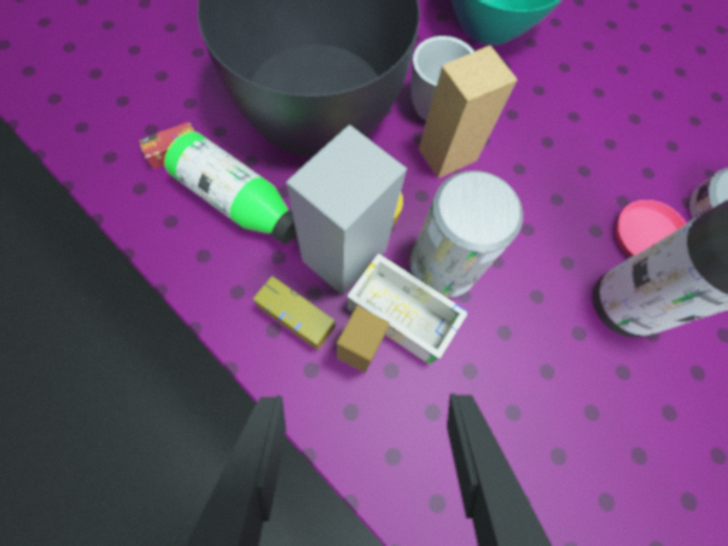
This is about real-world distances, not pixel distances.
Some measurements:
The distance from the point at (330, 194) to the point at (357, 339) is 11 centimeters.
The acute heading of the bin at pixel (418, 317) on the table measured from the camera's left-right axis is 34 degrees.
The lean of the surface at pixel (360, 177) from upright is 90 degrees.
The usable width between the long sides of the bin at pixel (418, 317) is 4 centimeters.
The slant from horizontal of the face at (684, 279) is 90 degrees.
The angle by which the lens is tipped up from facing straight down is 20 degrees.
